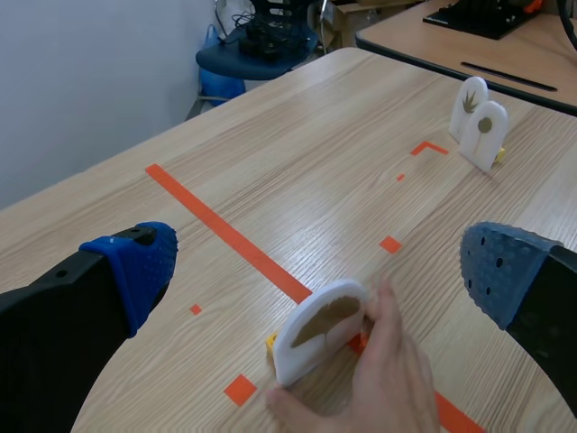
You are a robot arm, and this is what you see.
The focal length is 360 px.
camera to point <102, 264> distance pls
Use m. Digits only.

0.085

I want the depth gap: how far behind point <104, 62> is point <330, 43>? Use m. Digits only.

1.106

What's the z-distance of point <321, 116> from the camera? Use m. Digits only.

0.575

